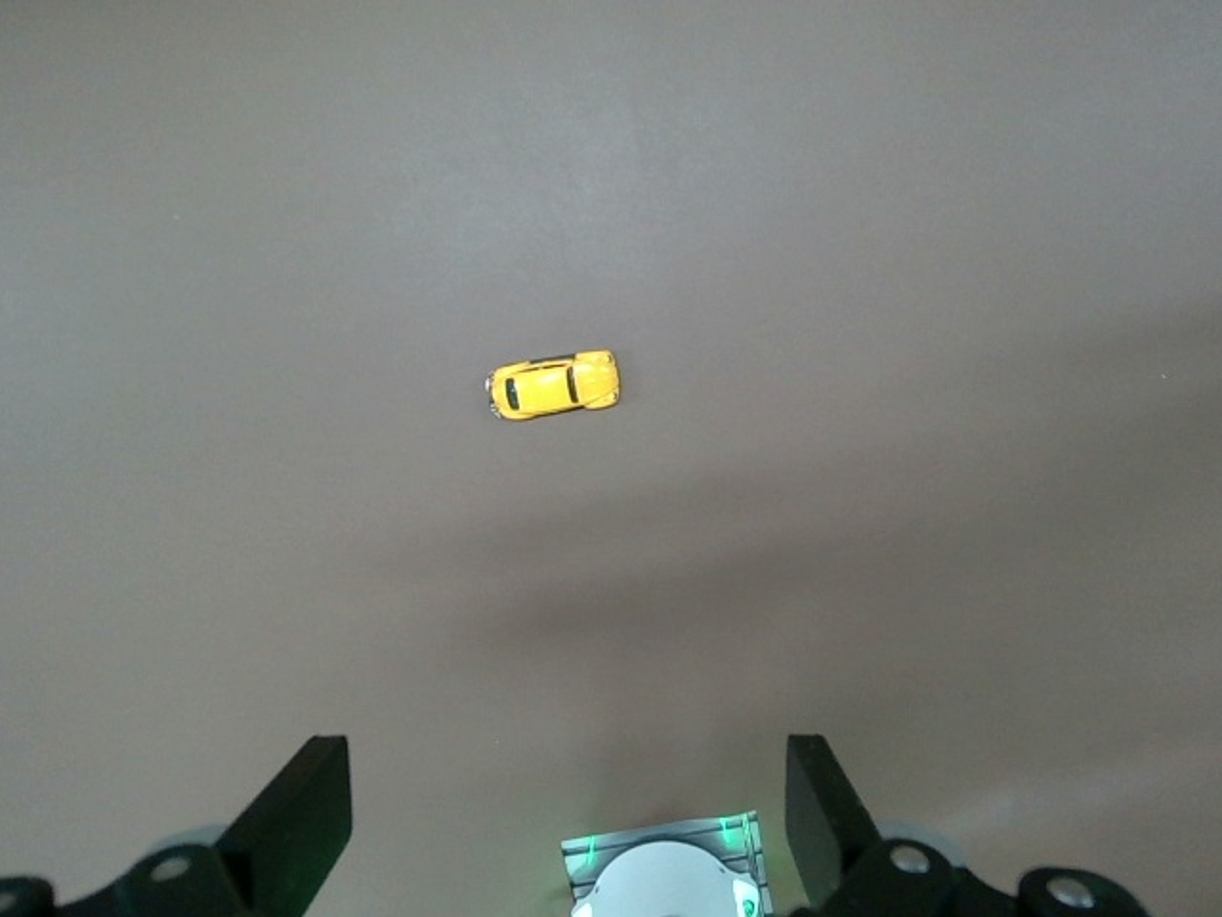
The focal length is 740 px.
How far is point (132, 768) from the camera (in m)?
0.706
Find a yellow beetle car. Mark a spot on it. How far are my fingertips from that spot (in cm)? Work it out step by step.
Where the fingertips would meet: at (570, 746), depth: about 16.4 cm
Yellow beetle car: at (545, 386), depth: about 60.2 cm
Ahead = object depth - fingertip depth = 60.2 - 16.4 = 43.8 cm
Right of the fingertips: about -4.8 cm
Down from the fingertips: about -12.7 cm
Distance = sqrt(ahead^2 + right^2 + down^2) = sqrt(43.8^2 + (-4.8)^2 + (-12.7)^2) = 45.9 cm
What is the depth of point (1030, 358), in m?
0.629
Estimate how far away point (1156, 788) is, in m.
0.720
